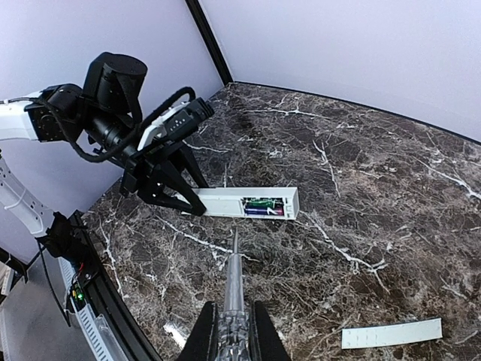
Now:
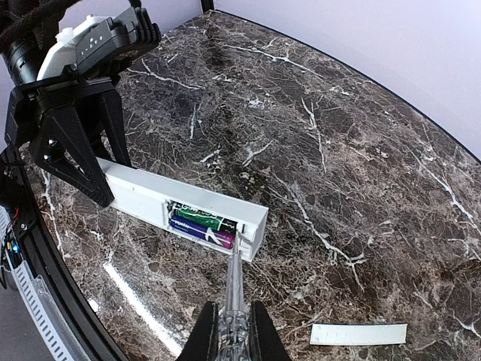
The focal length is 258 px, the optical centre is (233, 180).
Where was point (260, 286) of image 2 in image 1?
[291, 301]
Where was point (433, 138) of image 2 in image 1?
[438, 141]
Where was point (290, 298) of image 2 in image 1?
[319, 309]
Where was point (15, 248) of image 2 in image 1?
[80, 296]
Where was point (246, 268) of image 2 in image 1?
[278, 287]
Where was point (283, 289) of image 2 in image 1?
[312, 301]
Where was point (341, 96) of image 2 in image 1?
[347, 130]
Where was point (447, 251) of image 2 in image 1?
[472, 240]
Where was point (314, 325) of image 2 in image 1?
[344, 330]
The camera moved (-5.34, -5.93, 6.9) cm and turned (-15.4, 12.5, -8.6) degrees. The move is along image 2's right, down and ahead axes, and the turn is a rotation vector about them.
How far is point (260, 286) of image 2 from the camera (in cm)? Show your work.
Match in image 1: (291, 301)
Lens distortion: too large to triangulate
Depth by eye ≈ 33.4 cm
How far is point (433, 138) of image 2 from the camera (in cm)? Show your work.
Match in image 1: (438, 141)
Lens distortion: too large to triangulate
Depth by eye ≈ 41.8 cm
